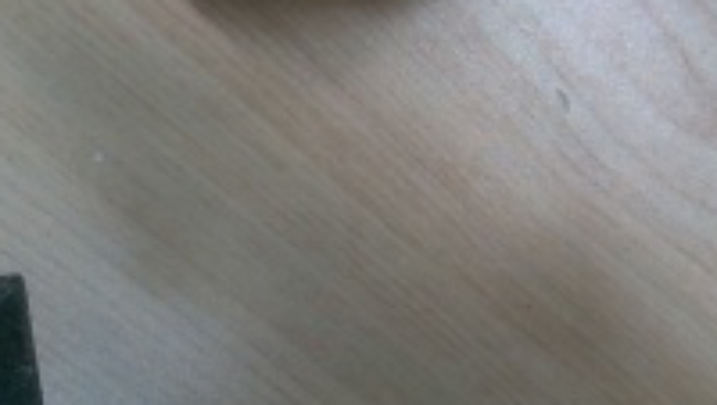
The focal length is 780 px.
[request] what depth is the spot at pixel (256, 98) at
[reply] 116 mm.
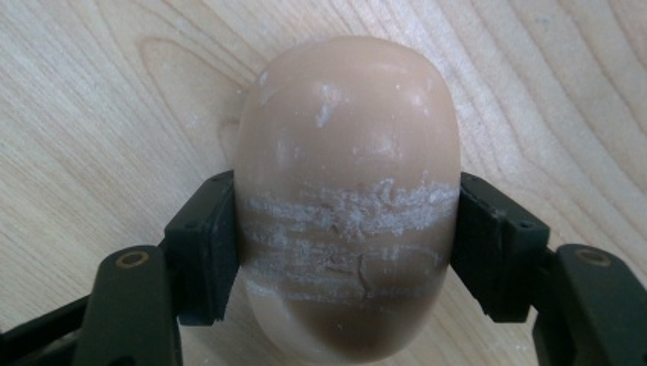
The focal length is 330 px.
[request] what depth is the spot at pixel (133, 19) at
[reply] 88 mm.
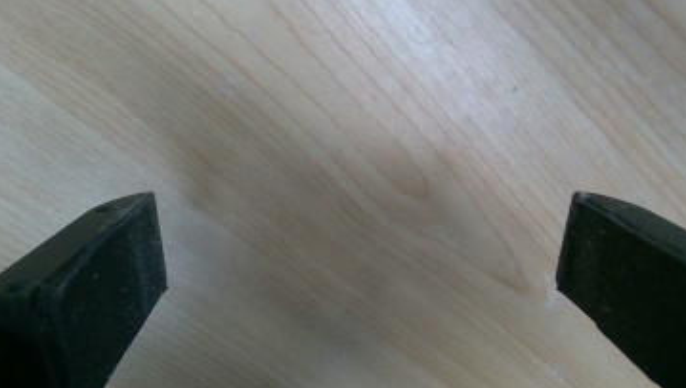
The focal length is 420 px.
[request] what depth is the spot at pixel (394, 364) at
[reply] 132 mm.
